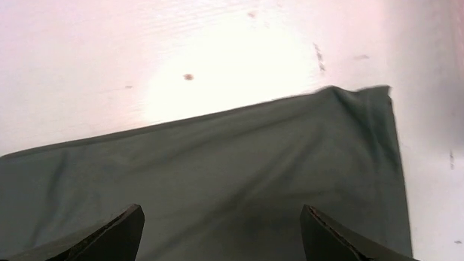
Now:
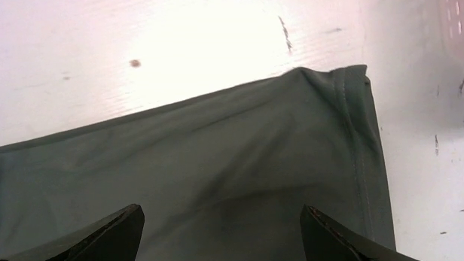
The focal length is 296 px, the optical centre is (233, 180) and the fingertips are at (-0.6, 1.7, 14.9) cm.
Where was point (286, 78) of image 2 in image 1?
[319, 95]
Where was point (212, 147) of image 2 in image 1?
[251, 152]
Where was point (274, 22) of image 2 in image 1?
[308, 48]
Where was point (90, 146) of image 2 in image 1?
[143, 145]
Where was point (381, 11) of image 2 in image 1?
[402, 43]
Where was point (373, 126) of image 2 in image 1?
[394, 140]
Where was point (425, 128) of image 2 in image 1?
[442, 145]
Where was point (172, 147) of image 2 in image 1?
[216, 150]
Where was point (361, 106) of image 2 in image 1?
[384, 122]
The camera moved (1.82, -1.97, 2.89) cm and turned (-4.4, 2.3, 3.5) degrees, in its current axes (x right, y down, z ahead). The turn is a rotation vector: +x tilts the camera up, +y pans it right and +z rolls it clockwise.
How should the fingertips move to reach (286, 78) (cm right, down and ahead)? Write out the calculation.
In image 1: (319, 95)
Lens distortion: small, but the shift is too small to rely on once the turn is undone
Depth by eye ≈ 21.0 cm
Right of the camera = (x − centre x) × depth ÷ focal length = (286 − 233) × 21.0 ÷ 296 = 3.8 cm
Down from the camera = (y − centre y) × depth ÷ focal length = (78 − 180) × 21.0 ÷ 296 = -7.2 cm
From the fingertips = (right, down, depth) − fingertips = (3.8, -7.2, 21.0) − (-0.6, 1.7, 14.9) = (4.4, -8.9, 6.1) cm
Between the fingers? no
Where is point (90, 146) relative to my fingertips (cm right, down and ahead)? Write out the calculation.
In image 1: (143, 145)
Lens distortion: small
With the camera's turn undone = (143, 145) rotated by (4.4, -2.3, -3.5) degrees = (126, 127)
Parallax in x = 126 − 90 = 36 px
Pixels from centre = 126 − 233 = -107 px
Depth = (focal length × move right − pixels from centre × move ahead) ÷ parallax = (296 × 1.82 − (-107) × 2.89) ÷ 36 = (538.72 − (-309.23)) ÷ 36 = 847.95 ÷ 36 = 23.6 cm
Right of the camera = (x − centre x) × depth ÷ focal length = (90 − 233) × 23.6 ÷ 296 = -11.4 cm
Down from the camera = (y − centre y) × depth ÷ focal length = (146 − 180) × 23.6 ÷ 296 = -2.7 cm
From the fingertips = (right, down, depth) − fingertips = (-11.4, -2.7, 23.6) − (-0.6, 1.7, 14.9) = (-10.8, -4.4, 8.7) cm
Between the fingers? no
